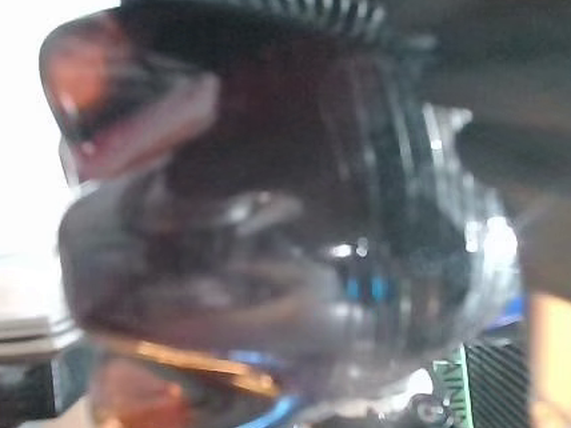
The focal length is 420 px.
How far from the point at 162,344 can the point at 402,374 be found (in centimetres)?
5.3

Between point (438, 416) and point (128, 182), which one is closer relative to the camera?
point (128, 182)

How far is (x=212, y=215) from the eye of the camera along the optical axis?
7.7cm

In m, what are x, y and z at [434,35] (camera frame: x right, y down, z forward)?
(0.022, -0.025, 0.063)

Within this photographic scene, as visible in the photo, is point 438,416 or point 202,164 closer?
point 202,164

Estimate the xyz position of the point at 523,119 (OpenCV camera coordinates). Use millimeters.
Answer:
(35, -14, 61)

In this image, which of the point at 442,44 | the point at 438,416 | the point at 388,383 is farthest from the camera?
the point at 438,416

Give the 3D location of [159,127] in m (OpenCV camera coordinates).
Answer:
(-0.023, -0.015, 0.083)

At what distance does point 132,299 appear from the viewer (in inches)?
3.07

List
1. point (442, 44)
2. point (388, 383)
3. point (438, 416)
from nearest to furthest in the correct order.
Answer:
point (442, 44)
point (388, 383)
point (438, 416)

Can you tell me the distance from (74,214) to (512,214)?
0.258 ft

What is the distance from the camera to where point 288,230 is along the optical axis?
0.076 metres

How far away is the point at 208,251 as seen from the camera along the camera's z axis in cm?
7.7

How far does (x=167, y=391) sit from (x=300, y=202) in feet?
0.164

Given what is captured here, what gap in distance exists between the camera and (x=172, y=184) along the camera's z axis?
0.263ft

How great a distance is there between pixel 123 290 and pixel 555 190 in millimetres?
75

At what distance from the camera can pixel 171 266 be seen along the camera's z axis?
0.077 m

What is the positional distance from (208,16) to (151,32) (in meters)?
0.011

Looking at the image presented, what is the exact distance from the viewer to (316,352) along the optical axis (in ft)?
0.265

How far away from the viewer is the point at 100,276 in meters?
0.079

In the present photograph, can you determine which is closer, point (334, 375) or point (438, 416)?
point (334, 375)

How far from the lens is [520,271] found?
0.075 meters

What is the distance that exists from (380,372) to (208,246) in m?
0.046
